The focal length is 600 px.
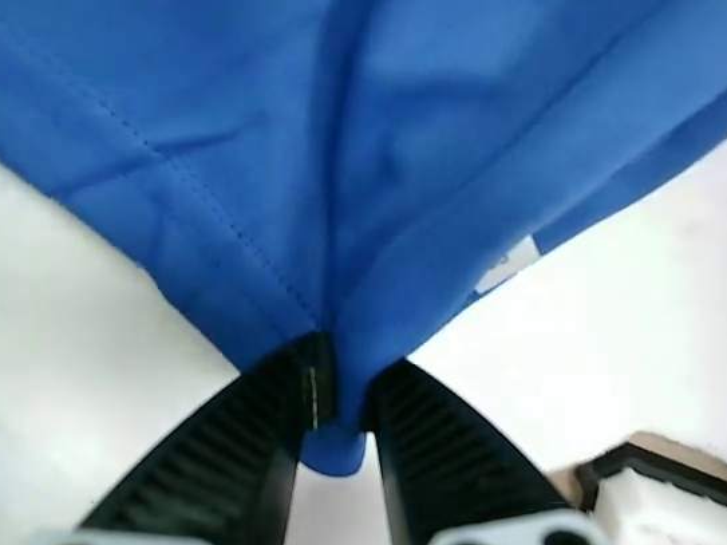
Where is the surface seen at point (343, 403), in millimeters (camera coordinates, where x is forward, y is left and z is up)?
(127, 4, -27)

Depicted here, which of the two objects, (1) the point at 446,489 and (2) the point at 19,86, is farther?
(2) the point at 19,86

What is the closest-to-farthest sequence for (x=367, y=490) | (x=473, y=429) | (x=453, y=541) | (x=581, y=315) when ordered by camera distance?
(x=453, y=541) → (x=473, y=429) → (x=581, y=315) → (x=367, y=490)

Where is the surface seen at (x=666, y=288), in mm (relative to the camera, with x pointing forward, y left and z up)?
(150, -75, -4)

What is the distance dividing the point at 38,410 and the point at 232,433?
0.09m

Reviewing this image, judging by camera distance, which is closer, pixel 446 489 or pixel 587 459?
pixel 446 489

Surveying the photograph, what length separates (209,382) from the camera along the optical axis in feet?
0.51

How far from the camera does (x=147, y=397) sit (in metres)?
0.16

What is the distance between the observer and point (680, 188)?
0.452 ft

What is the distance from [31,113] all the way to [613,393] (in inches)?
6.11

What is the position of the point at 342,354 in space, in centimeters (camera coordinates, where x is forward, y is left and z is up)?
(12.6, 0.4, -1.7)

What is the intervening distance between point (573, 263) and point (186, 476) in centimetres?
10.0

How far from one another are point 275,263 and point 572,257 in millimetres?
71

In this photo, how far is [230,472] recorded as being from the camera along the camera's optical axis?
0.09 metres

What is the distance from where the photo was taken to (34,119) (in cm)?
11.9

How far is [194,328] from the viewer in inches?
5.84

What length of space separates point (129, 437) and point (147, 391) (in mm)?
17

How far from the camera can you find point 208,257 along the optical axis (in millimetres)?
132

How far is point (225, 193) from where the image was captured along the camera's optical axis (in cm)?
12.7

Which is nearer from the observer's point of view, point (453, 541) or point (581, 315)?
point (453, 541)

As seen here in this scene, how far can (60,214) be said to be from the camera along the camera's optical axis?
0.13 m

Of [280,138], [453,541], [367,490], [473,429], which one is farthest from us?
[367,490]
